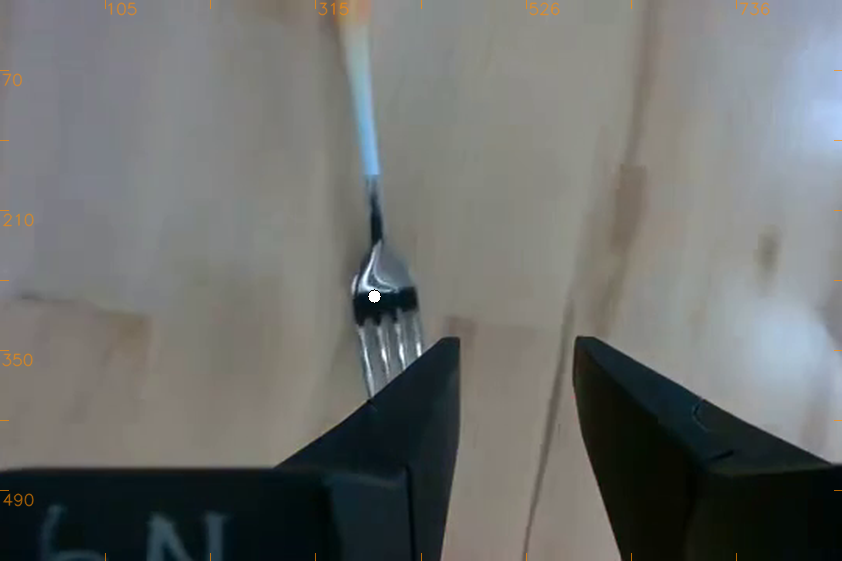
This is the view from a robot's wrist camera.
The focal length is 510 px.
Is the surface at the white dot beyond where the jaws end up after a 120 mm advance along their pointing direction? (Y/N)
N
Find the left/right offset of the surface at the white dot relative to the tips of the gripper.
About 45 mm to the left.
